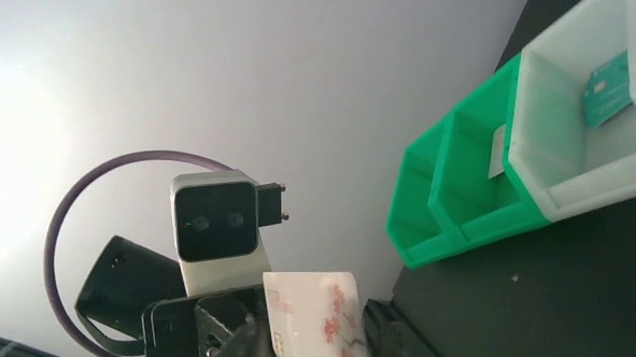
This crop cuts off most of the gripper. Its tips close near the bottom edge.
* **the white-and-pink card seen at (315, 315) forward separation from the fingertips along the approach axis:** 0.7 in.
